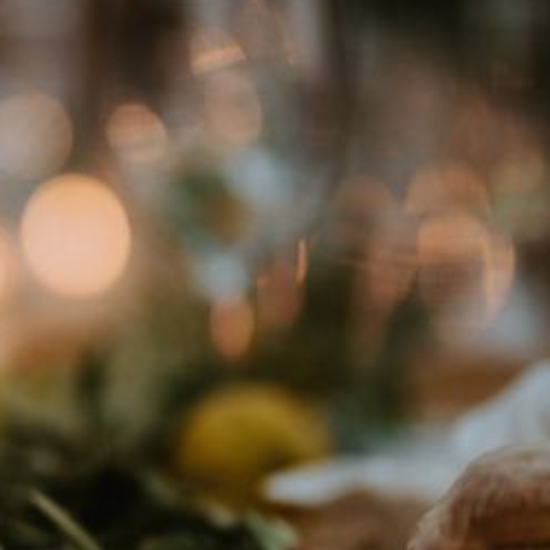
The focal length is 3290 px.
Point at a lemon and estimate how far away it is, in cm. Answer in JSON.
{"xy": [247, 438], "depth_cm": 129.9}
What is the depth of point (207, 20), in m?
1.41
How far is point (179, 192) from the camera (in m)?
1.39
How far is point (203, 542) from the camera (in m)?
1.06
